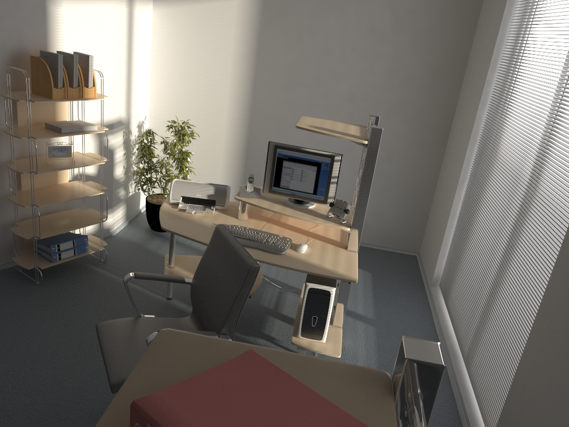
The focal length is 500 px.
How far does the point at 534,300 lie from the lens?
252 cm

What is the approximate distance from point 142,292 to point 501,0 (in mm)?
3547

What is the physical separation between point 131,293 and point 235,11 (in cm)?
274

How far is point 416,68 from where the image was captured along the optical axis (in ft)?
15.3

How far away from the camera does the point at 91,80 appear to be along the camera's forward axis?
370 cm

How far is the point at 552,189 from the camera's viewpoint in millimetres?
2534

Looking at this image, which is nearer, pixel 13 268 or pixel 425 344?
pixel 425 344

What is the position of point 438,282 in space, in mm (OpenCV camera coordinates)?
(1381, 617, 4503)

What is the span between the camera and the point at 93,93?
3.73 metres

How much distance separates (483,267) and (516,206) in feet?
1.86

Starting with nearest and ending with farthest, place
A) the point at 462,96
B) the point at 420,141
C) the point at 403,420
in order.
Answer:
1. the point at 403,420
2. the point at 462,96
3. the point at 420,141

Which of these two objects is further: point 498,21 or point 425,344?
point 498,21

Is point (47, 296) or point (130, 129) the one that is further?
point (130, 129)

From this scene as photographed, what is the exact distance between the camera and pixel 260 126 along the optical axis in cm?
506

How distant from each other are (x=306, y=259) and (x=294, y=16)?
8.56ft

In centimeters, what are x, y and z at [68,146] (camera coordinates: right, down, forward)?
(-162, -51, 378)

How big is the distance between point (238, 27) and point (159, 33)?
0.78m

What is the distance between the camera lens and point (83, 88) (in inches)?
144

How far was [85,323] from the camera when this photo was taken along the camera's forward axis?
3438mm

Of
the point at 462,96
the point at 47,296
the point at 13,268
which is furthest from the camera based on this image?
the point at 462,96

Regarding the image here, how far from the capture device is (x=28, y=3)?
3.52 meters

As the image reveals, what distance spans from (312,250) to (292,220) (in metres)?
0.50

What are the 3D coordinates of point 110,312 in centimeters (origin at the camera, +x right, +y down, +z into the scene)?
(-124, 71, 360)
